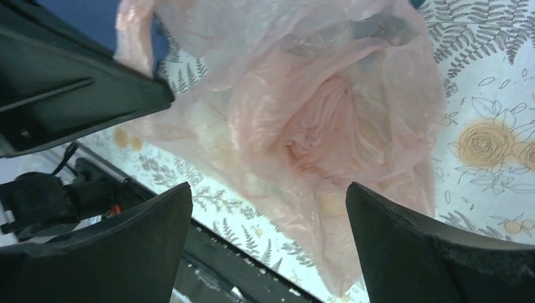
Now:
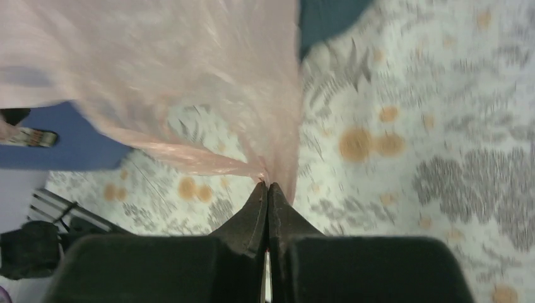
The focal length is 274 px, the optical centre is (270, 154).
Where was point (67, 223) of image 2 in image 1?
[73, 165]
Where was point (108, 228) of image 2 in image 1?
[121, 178]
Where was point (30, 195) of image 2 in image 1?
hidden
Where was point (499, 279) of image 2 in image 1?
out of view
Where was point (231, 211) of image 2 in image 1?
[283, 194]
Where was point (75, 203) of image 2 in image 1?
[79, 143]
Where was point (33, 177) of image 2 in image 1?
hidden
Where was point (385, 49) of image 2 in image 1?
out of view
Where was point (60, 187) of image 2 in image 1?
hidden
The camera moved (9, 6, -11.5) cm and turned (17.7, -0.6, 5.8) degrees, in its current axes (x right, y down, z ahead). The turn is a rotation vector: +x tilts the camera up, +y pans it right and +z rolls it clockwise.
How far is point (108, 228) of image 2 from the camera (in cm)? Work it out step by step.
Match in image 1: (121, 178)
Lens distortion: small
Without the rotation = (121, 178) rotated by (-17.7, 0.6, -5.8) degrees = (120, 285)
Parallax in y = 285 - 228 = 57 px
Pixels from centre = 285 - 154 = 131 px
Depth = (focal length * move down - pixels from centre * move ahead) / parallax = (274 * 6 - 131 * (-11.5)) / 57 = (1644 - (-1506.5)) / 57 = 3150.5 / 57 = 55.3 cm
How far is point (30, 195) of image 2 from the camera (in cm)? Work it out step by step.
Match in image 1: hidden, so can't triangulate
Depth by eye ≈ 70.8 cm
